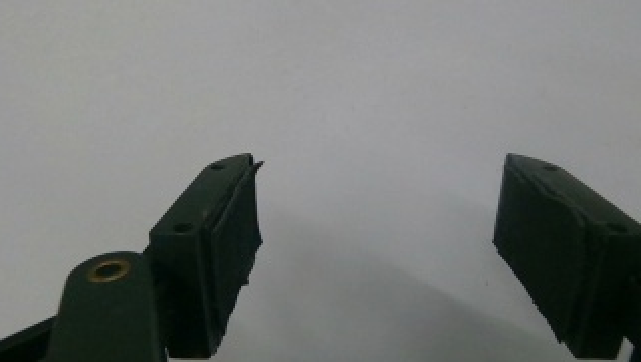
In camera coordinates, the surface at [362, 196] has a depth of 6 inches.
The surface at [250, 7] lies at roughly 10 inches from the camera.
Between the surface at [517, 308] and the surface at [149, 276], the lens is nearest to the surface at [149, 276].
